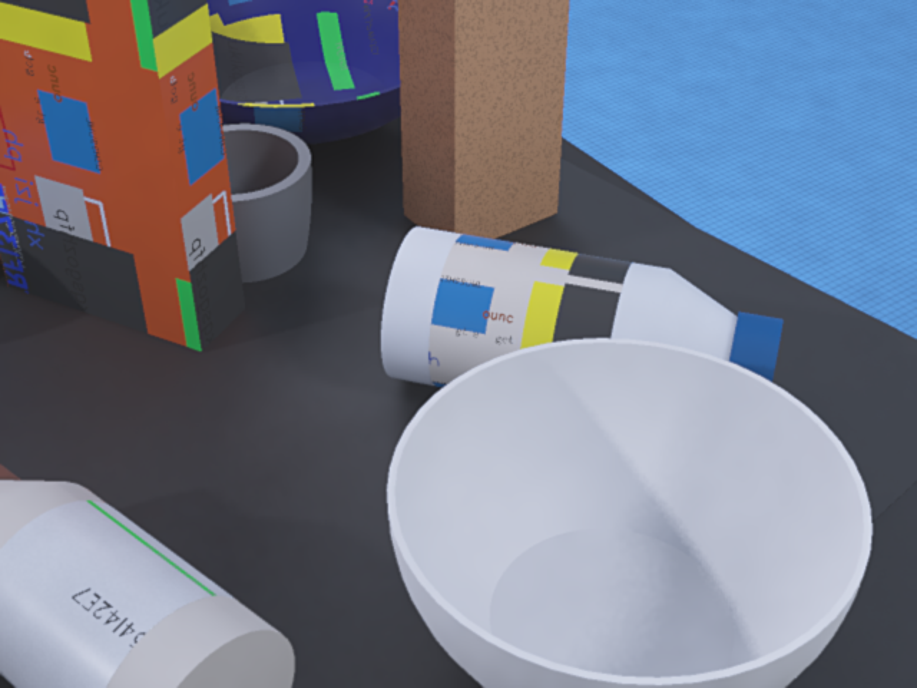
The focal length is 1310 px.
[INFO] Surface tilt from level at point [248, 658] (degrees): 90
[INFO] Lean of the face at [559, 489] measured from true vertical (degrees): 39
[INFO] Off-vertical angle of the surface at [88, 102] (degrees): 0
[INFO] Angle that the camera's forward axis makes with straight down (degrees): 51
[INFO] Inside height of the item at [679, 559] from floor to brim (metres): 0.048
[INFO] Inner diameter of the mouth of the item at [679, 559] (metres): 0.110
